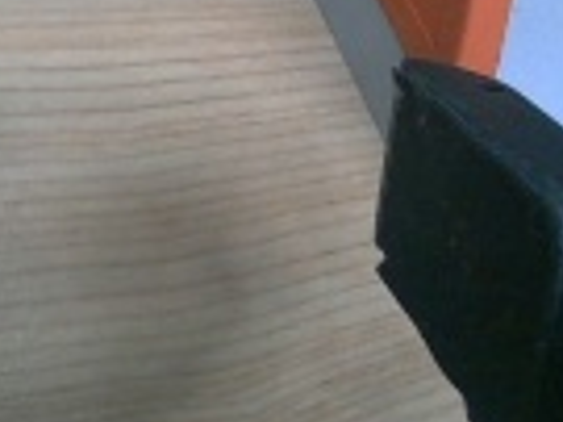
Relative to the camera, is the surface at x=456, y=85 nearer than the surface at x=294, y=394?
yes

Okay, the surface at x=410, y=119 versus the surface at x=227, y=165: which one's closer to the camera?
surface at x=410, y=119

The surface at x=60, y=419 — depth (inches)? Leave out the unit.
4.1

